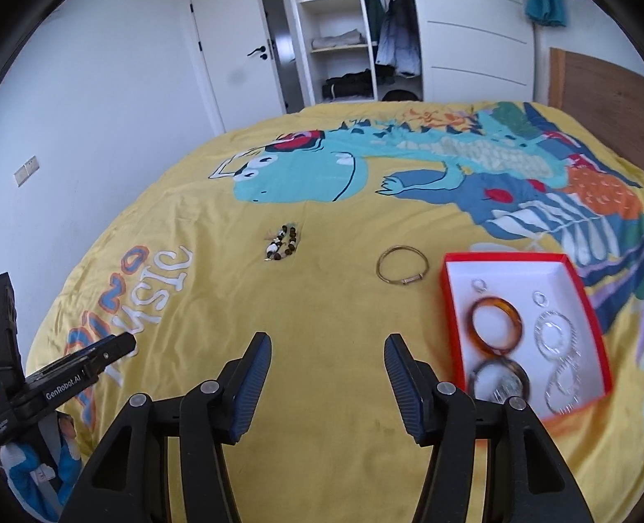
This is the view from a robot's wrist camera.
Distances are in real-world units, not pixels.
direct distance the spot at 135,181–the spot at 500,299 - 79.0 inches.
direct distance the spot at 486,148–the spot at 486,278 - 18.9 inches.
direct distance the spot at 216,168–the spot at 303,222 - 19.1 inches.
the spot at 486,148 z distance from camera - 21.2 inches.
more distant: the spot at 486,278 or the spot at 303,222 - The spot at 303,222.
